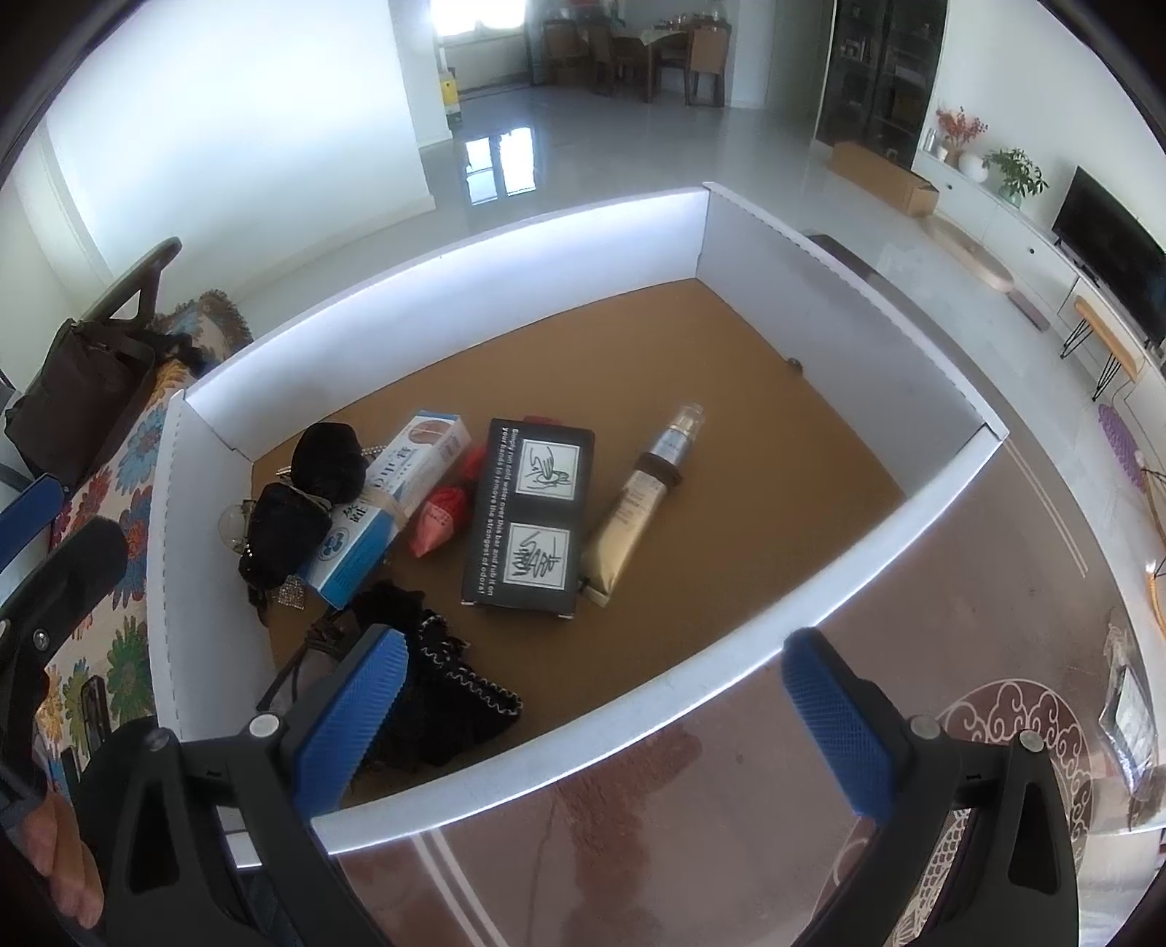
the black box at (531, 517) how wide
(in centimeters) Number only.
5.9

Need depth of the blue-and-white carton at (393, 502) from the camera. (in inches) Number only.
9.8

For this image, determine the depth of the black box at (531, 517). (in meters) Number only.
0.240

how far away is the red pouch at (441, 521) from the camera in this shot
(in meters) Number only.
0.260

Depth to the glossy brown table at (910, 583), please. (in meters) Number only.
0.247

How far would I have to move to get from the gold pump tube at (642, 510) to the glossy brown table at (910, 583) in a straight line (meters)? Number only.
0.196

